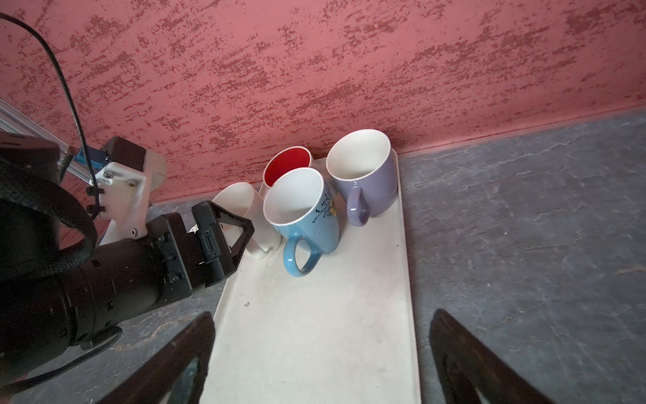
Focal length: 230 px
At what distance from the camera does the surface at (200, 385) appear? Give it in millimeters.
85 mm.
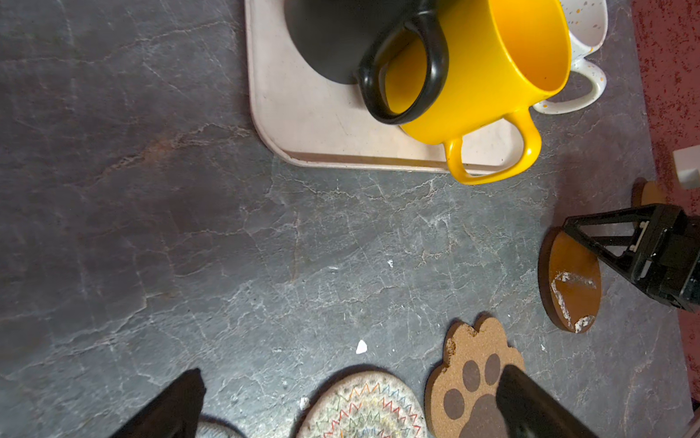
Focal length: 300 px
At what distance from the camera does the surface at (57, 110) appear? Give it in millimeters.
144 mm.
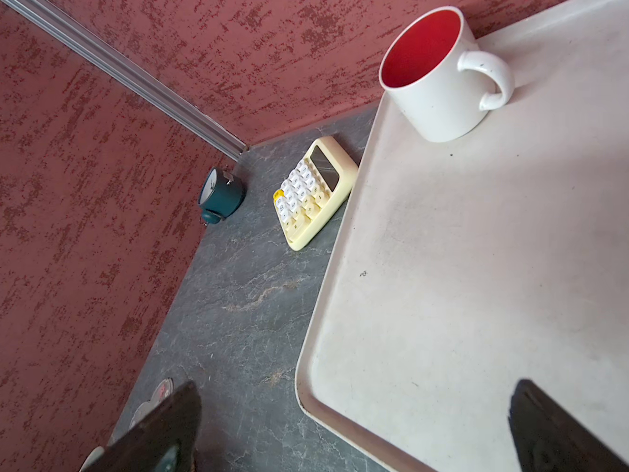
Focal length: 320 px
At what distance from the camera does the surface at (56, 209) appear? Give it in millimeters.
613 mm.
